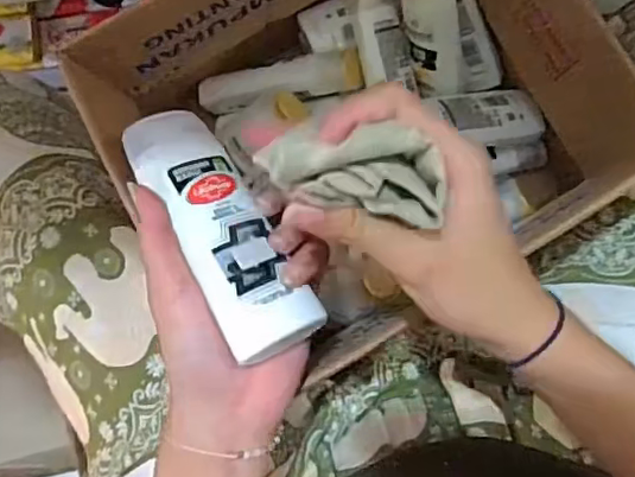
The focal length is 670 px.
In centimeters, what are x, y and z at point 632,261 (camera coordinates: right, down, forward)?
(20.9, 1.4, 44.6)

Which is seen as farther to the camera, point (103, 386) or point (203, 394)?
point (103, 386)

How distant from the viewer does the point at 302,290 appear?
32.1cm

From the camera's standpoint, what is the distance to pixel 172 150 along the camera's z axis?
338mm

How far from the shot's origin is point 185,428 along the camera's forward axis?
0.313 metres

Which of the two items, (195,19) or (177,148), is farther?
(195,19)

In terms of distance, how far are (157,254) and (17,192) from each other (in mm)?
182

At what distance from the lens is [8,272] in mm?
444

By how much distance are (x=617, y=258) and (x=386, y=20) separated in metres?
0.227

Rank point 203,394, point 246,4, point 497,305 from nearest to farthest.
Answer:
point 497,305 < point 203,394 < point 246,4

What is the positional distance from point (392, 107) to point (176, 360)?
149 millimetres

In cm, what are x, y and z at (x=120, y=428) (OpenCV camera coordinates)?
(-11.9, 11.3, 42.5)

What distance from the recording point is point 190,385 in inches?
12.20

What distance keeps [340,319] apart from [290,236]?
0.147 meters

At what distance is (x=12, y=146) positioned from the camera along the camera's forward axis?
0.456 metres

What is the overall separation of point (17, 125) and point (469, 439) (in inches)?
14.10

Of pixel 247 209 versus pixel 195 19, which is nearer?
pixel 247 209

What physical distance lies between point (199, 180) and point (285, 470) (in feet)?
0.629

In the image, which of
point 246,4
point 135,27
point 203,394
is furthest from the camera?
point 246,4

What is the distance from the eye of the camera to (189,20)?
413 mm

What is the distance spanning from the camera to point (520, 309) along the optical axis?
281 millimetres

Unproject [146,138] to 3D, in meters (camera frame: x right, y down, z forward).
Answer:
(-0.087, -0.052, 0.344)

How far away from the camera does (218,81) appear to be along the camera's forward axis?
521 mm
